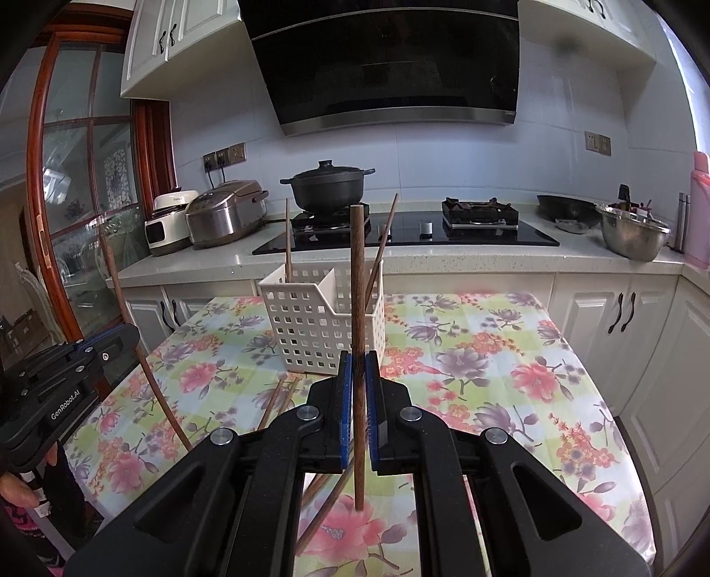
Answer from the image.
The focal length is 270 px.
Which has more distance from the camera: the surface at column 178, row 302 or the surface at column 410, row 332?
Answer: The surface at column 178, row 302
Which has more distance from the camera: the surface at column 339, row 273 or the surface at column 181, row 120?
Answer: The surface at column 181, row 120
How far into the scene is the surface at column 215, row 145, counting from the camera? Roughly is fine.
Answer: 1077 mm
the depth at the surface at column 309, row 157? Roughly is fine.
Answer: 1053 mm
What distance separates the surface at column 248, row 160 from the camera? Roughly is fine.
Answer: 1094 mm
